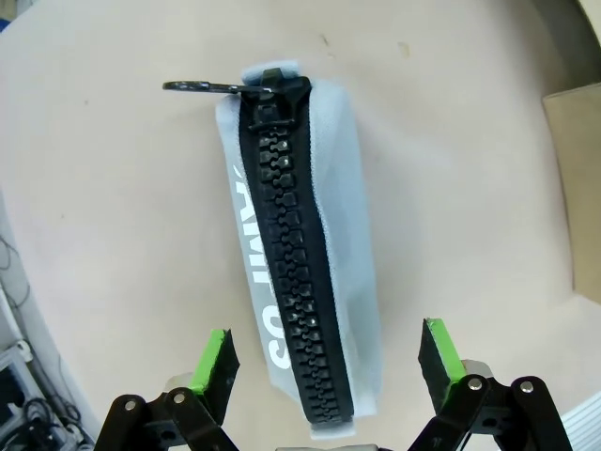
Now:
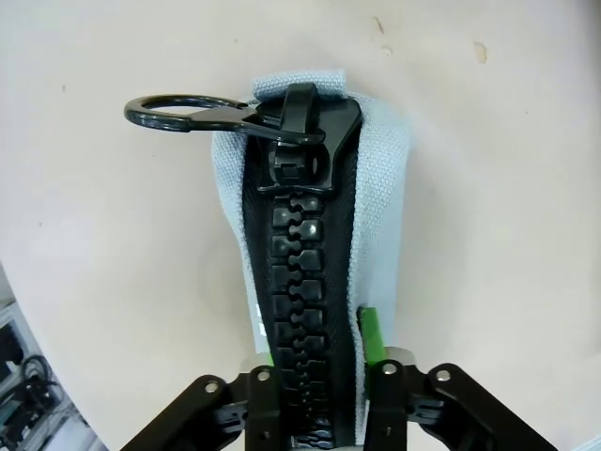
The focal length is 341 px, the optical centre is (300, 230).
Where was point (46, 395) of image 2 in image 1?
[49, 437]
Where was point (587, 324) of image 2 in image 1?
[548, 268]
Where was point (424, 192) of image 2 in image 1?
[372, 158]
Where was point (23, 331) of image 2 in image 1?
[22, 373]
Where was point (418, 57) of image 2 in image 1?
[355, 59]
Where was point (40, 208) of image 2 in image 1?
[62, 202]
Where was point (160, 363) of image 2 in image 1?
[166, 334]
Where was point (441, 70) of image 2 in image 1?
[374, 66]
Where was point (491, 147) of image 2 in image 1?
[422, 118]
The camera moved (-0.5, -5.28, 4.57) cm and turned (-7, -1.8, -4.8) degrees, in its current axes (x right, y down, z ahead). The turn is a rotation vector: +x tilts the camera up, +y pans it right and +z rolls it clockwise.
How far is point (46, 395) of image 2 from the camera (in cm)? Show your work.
Match in image 1: (49, 437)
Lens distortion: too large to triangulate
Depth ≈ 116.7 cm
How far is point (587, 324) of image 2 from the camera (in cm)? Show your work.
Match in image 1: (548, 268)
Lens distortion: too large to triangulate
Depth ≈ 19.6 cm
